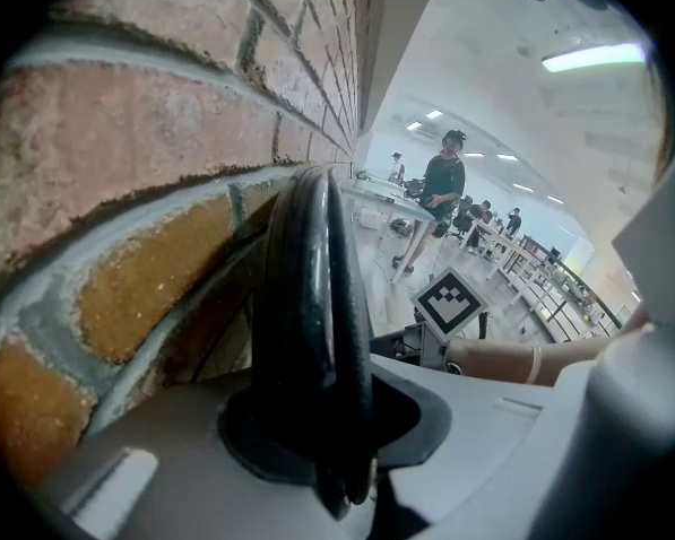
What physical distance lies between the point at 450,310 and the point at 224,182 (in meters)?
0.226

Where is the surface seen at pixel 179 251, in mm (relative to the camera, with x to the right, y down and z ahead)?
(-79, -10, 67)

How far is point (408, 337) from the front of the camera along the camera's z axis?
18.7 cm

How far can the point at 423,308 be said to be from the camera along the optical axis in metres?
0.177

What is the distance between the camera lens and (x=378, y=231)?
2.882 m

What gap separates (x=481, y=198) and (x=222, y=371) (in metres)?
5.095

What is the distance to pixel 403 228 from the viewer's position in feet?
9.807

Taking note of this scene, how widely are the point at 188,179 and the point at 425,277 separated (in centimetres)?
229.1

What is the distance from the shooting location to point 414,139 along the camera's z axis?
3628 mm

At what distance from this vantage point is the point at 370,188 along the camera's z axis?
1387 millimetres

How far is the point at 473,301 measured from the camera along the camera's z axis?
6.06 inches

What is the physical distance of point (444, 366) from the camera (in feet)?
0.535

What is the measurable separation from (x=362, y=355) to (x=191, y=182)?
116 millimetres

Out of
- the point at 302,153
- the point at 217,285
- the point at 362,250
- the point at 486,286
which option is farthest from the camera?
the point at 486,286

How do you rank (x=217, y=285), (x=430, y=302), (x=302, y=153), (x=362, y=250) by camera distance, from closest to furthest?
(x=217, y=285) < (x=430, y=302) < (x=302, y=153) < (x=362, y=250)

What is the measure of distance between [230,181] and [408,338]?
0.228 meters

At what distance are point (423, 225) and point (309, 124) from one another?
1390 mm

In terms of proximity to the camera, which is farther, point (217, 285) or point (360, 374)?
point (217, 285)

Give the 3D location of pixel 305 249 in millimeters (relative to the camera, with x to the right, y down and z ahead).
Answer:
(-15, -10, 79)

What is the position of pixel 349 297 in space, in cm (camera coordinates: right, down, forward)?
(0.6, 1.3, 7.7)

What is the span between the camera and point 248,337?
0.184 metres

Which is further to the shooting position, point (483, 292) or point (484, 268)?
point (484, 268)

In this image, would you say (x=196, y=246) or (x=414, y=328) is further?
(x=414, y=328)
